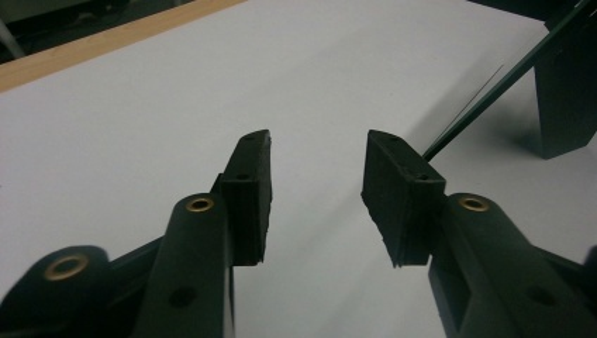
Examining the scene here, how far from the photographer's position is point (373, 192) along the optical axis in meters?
0.102

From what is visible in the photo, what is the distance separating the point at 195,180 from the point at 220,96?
0.097 m

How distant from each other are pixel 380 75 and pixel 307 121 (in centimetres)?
10.5

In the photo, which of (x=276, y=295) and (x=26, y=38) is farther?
(x=26, y=38)

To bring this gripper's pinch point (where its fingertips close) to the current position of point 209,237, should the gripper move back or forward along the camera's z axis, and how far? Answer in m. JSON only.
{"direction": "back", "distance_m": 0.041}

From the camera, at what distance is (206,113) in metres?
0.261

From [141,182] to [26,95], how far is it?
16.1 centimetres

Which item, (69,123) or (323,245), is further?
(69,123)

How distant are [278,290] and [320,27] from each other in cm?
31.8

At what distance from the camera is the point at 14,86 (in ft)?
0.910

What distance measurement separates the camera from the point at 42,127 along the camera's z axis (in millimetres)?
242

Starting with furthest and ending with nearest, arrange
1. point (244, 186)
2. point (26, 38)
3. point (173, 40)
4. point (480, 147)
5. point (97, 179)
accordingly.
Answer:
point (26, 38), point (173, 40), point (480, 147), point (97, 179), point (244, 186)

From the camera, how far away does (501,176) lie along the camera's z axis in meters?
0.226

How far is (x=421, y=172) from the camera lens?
0.267ft

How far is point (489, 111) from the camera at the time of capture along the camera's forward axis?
0.276 m

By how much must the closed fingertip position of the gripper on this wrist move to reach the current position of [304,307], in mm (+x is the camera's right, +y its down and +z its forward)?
(-1, 78, 54)

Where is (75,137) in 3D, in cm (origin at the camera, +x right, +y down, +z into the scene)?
(-17.4, -2.5, 23.6)

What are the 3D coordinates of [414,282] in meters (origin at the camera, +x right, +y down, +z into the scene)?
(0.066, 0.064, 0.172)

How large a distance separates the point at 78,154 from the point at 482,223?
259 millimetres

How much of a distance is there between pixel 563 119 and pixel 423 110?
9.8cm

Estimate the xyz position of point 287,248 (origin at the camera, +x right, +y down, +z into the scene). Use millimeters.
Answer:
(-6, 47, 183)

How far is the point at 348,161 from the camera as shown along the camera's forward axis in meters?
0.231

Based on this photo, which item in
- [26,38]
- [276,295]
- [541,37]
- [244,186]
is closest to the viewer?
[244,186]

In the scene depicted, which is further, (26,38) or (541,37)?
(26,38)

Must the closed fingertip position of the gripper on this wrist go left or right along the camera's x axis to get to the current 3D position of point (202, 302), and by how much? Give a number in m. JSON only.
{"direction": "left", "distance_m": 0.021}

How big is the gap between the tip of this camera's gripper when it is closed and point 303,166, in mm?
118

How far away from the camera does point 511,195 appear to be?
0.215m
